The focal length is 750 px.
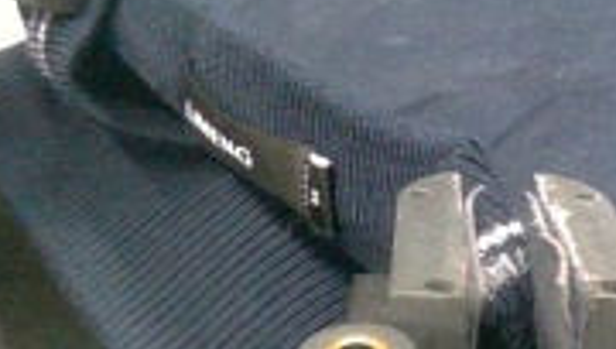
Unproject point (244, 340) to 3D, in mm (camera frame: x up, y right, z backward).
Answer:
(-37, -13, -168)

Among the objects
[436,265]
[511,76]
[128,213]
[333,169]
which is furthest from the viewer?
[511,76]

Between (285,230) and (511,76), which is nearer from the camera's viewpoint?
(285,230)

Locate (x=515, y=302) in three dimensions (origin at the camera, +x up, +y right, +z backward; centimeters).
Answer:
(-1.7, 2.7, -9.5)

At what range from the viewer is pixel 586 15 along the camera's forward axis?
26.6 cm

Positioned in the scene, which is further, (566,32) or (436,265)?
(566,32)

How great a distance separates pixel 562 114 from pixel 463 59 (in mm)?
47

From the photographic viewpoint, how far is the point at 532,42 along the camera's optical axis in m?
0.260

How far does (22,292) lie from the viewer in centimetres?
25.8

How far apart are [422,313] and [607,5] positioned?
0.229 m

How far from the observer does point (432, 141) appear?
0.486 ft

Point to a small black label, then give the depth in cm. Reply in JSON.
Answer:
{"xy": [251, 152], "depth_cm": 17.8}

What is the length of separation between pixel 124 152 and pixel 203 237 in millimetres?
47

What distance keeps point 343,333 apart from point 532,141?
0.159 m

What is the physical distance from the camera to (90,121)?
0.233 meters

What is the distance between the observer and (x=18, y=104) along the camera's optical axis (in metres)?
0.249

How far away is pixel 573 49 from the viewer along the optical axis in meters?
0.251

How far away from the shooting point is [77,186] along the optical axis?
0.720ft
